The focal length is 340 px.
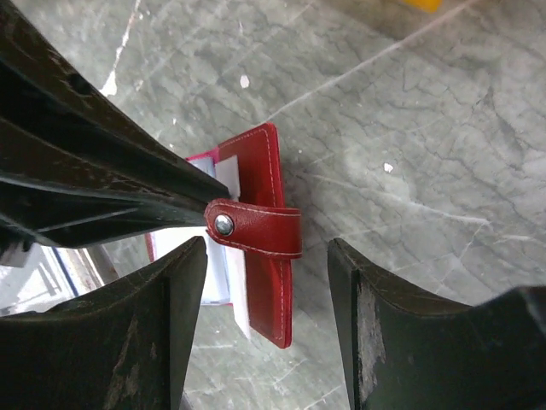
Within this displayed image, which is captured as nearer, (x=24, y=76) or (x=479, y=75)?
(x=24, y=76)

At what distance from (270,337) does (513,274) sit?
108mm

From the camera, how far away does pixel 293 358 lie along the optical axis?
0.206m

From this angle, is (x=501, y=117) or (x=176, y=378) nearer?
(x=176, y=378)

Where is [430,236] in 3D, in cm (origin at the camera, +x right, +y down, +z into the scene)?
(6.7, 1.5, 14.9)

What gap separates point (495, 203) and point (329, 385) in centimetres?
13.4

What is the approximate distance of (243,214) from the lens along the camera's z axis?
136 mm

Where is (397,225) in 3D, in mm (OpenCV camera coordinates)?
(56, 11, 157)

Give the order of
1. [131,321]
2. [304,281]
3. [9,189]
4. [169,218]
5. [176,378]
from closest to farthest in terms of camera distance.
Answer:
[131,321], [176,378], [9,189], [169,218], [304,281]

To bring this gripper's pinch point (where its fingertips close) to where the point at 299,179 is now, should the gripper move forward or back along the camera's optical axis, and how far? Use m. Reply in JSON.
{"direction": "forward", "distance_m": 0.034}

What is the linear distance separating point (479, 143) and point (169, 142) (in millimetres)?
194

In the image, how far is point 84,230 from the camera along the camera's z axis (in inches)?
6.14

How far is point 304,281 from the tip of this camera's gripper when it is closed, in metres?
0.054

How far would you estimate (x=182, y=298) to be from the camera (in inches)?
4.36

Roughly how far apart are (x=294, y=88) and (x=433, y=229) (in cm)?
9.9

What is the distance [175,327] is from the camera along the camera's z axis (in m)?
0.103

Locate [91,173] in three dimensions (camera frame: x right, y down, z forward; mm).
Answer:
(-70, -11, 124)

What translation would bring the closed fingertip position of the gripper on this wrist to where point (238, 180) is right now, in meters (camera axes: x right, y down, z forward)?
(-0.017, -0.027, 0.013)

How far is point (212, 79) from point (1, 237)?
13.9cm

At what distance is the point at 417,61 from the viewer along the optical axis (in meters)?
0.142

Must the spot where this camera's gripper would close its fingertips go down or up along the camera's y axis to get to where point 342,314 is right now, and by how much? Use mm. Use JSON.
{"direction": "down", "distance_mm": 20}

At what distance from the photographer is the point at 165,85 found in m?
0.237

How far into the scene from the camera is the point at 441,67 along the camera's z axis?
0.137 metres

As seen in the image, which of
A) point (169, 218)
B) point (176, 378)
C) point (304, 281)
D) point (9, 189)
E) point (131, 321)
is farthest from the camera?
point (304, 281)

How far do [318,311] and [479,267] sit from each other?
8.6 centimetres

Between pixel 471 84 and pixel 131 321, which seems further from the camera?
pixel 471 84

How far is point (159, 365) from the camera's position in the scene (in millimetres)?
89
